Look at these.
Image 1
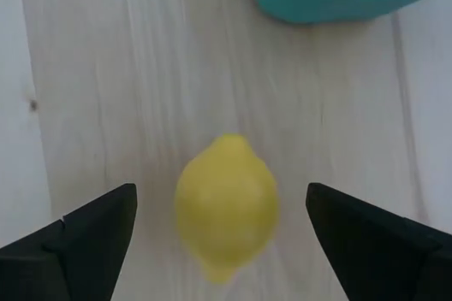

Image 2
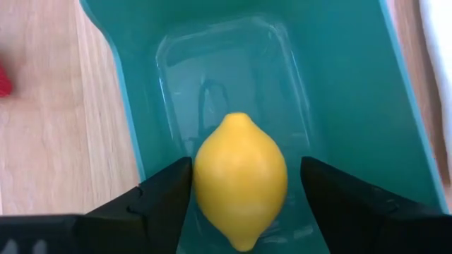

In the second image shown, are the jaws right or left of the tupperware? Left.
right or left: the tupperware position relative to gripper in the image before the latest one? Right.
